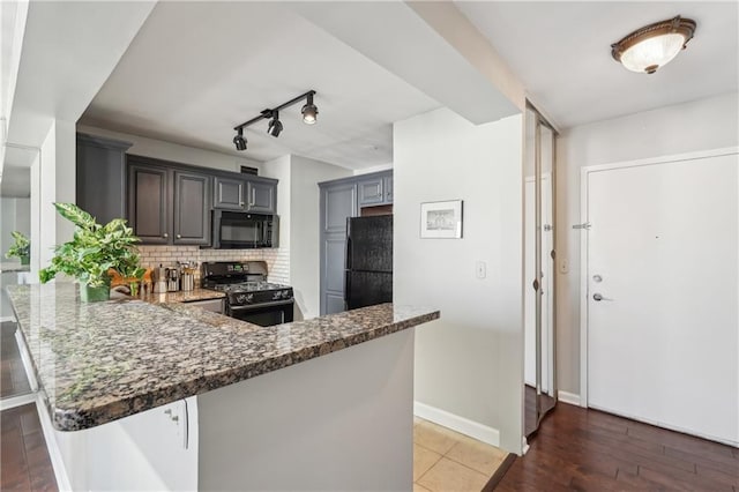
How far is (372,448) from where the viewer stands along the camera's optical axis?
1.28 m

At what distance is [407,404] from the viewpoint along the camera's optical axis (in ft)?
4.75

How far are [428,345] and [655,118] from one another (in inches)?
95.5

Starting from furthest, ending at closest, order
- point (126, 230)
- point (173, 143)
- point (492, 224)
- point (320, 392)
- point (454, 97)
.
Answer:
point (173, 143), point (492, 224), point (454, 97), point (126, 230), point (320, 392)

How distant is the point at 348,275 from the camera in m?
3.42

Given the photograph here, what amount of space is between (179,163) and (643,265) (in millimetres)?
4176

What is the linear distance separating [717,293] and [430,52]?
259cm

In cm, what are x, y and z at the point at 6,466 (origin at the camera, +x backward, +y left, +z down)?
(-212, 219, 133)

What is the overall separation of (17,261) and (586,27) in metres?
4.54

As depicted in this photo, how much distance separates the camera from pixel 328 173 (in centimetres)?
461

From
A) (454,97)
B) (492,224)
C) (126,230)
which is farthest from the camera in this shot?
(492,224)

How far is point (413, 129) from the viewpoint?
2.84 metres

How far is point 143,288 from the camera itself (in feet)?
11.5

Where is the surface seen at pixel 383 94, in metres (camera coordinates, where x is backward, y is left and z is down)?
(-2.47, -0.10, -1.07)

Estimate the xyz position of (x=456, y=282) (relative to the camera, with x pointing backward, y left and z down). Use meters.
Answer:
(-2.55, -0.63, 0.26)

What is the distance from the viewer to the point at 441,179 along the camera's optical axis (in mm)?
2643

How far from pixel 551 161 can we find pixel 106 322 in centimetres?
325

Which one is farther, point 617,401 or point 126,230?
point 617,401

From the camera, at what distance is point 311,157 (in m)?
4.29

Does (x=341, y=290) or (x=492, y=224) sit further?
(x=341, y=290)

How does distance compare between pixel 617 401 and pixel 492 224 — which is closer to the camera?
pixel 492 224

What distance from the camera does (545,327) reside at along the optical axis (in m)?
3.00

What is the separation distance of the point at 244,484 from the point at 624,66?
2.60 m
